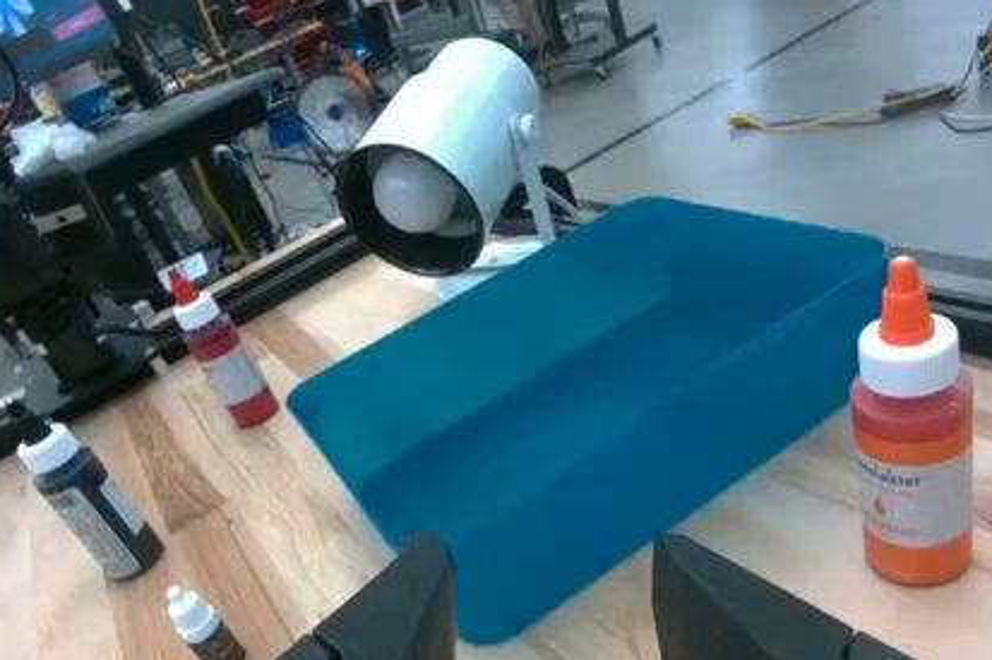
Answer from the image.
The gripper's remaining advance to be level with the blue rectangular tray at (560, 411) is 0.322 m.
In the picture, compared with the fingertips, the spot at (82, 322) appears higher.
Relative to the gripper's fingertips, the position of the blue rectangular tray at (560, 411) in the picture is higher.
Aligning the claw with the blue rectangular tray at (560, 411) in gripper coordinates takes 0.035 m to the right and 0.091 m down.
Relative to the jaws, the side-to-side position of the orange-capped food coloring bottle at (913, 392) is 0.119 m to the right.
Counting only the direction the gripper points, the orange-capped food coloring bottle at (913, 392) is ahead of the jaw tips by 0.125 m.
